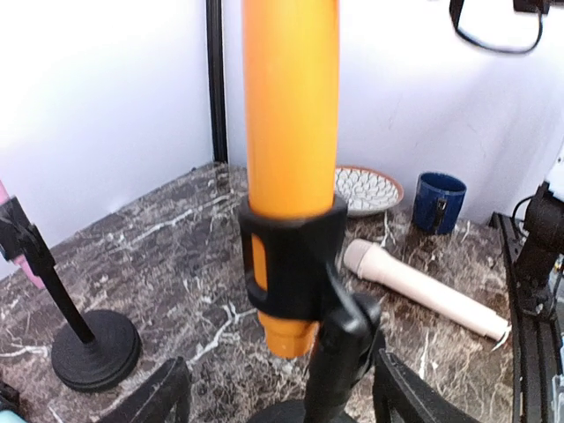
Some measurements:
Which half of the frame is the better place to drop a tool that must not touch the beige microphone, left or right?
left

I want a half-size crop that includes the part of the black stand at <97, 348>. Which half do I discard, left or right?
right

